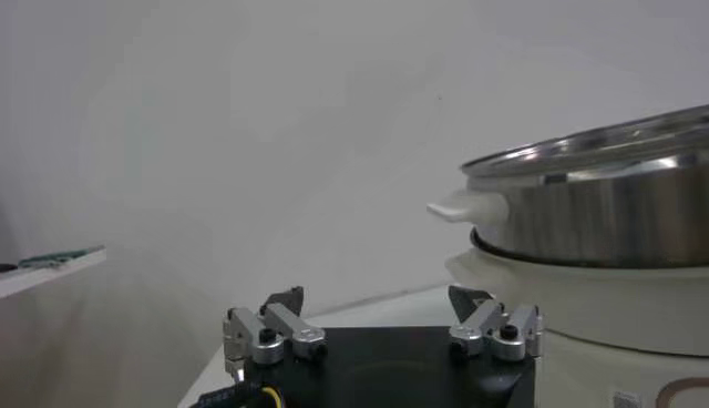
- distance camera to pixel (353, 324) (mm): 580
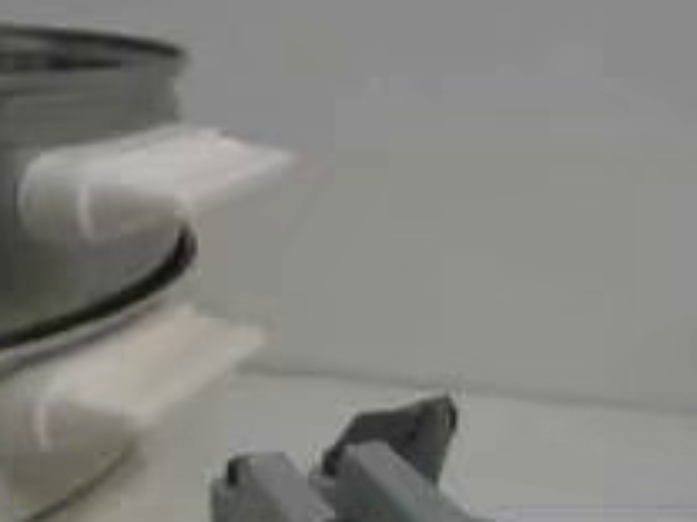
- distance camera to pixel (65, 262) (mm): 340
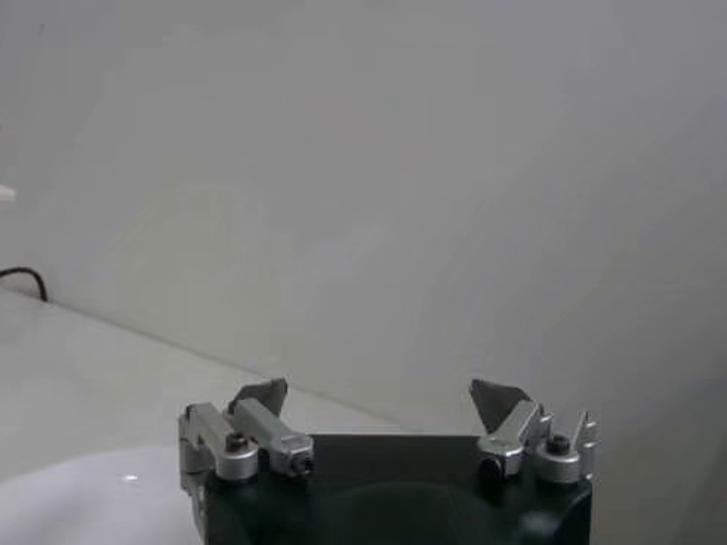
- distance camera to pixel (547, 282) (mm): 543
